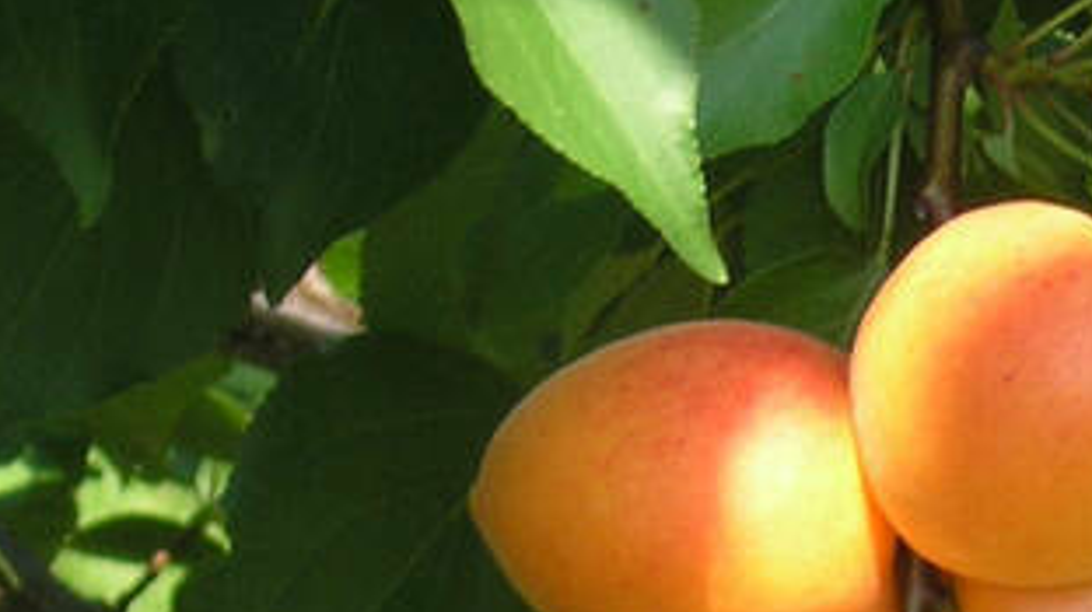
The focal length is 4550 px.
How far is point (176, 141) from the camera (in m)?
0.654
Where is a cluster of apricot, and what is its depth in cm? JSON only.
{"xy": [789, 592], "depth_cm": 54.4}
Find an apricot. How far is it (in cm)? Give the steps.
Pixel: (694, 505)
Edges: (495, 435), (890, 578)
Size in the image = √((890 - 495)² + (578 - 435)²) = 420 px
Real size ≈ 5.1 cm
Distance from the camera = focal length × real size / size in the image = 4550 × 5.1 / 420 = 55.2 cm
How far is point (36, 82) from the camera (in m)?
0.577
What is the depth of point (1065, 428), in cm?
53.0
